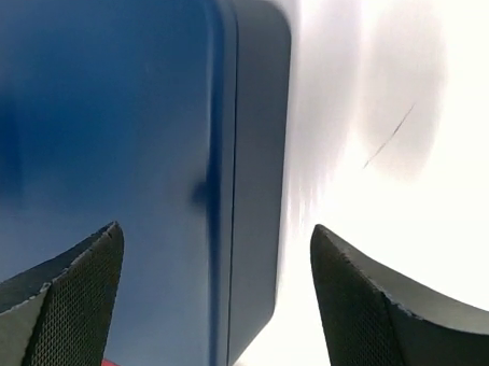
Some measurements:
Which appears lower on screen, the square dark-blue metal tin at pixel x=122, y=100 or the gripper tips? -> In the picture, the gripper tips appear lower than the square dark-blue metal tin at pixel x=122, y=100.
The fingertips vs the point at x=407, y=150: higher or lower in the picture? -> In the picture, the fingertips appear lower than the point at x=407, y=150.
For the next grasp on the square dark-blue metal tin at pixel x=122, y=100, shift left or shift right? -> From what I can see, left.
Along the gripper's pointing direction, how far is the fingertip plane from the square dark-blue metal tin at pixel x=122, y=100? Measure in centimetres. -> 5.3cm along the approach axis.
